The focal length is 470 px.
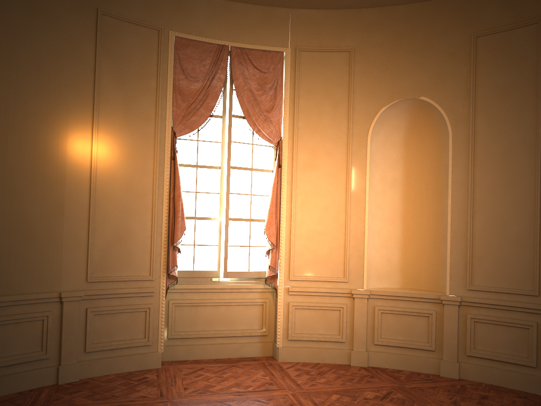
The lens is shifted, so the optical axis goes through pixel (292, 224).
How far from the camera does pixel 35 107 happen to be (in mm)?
4408

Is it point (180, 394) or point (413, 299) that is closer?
point (180, 394)

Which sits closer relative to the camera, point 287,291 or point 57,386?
point 57,386

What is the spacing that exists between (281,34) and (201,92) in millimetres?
1254

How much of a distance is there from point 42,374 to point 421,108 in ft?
16.3

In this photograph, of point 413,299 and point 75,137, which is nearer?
point 75,137

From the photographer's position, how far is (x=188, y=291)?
5.54m

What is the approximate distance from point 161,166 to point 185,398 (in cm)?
248

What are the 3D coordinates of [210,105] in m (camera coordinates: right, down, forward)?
(-0.95, -1.38, 5.46)

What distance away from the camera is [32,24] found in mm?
4381

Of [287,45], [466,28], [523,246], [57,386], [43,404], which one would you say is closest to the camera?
[43,404]

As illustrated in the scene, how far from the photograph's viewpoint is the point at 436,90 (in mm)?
5347

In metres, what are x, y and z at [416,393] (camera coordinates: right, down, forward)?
(1.21, 1.64, 4.57)

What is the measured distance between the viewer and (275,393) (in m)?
4.44

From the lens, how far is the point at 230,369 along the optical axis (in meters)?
5.18

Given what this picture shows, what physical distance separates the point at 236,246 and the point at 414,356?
7.94ft

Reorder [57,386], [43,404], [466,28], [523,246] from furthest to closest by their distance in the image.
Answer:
[466,28]
[523,246]
[57,386]
[43,404]

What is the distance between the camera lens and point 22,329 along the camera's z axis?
4.33 meters

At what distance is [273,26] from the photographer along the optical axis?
5661mm

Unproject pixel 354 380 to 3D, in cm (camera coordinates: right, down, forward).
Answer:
(65, 163, 491)

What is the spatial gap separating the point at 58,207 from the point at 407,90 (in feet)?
13.1

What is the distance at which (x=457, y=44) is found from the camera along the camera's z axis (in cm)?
526

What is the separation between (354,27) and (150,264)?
3.68 m
